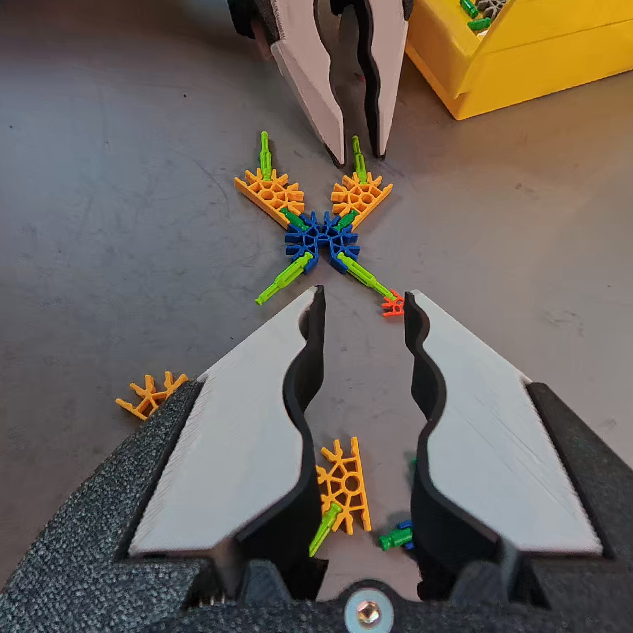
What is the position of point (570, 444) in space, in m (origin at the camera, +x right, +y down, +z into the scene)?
(0.048, 0.024, 0.073)

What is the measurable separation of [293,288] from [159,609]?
0.553 feet

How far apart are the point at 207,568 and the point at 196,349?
145mm

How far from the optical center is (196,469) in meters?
0.077

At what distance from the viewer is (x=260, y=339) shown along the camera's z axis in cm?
11.2

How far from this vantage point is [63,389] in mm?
190

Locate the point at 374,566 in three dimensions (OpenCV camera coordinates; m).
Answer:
(0.025, 0.101, 0.165)

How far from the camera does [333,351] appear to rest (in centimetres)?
20.3

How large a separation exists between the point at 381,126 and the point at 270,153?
0.063 metres

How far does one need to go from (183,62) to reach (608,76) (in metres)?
0.300

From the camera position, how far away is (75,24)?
28.0 cm

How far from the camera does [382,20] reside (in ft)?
0.715

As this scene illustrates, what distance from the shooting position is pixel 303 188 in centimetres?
24.2

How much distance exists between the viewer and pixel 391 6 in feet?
0.714

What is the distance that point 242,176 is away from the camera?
0.243 meters

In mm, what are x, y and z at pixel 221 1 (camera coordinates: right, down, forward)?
(-58, -203, 301)

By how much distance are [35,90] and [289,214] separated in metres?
0.152
